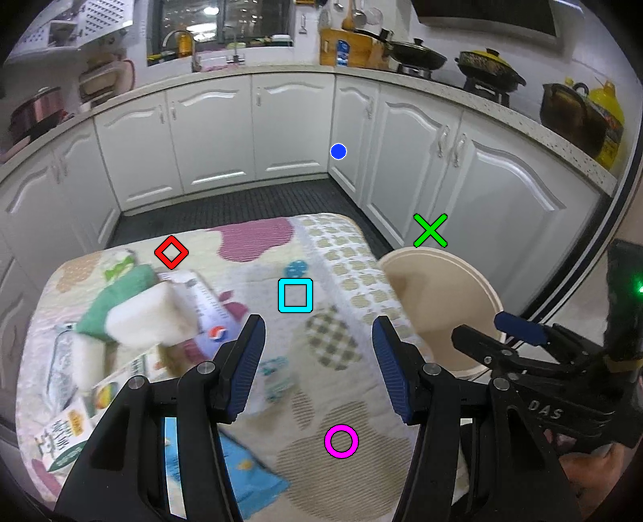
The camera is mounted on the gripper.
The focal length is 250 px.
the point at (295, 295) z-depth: 281 millimeters
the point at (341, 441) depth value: 171 millimeters
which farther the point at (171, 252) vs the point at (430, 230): the point at (430, 230)
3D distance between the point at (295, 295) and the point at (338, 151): 1261 millimeters
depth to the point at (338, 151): 1330 millimeters
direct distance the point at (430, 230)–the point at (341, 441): 777 millimeters
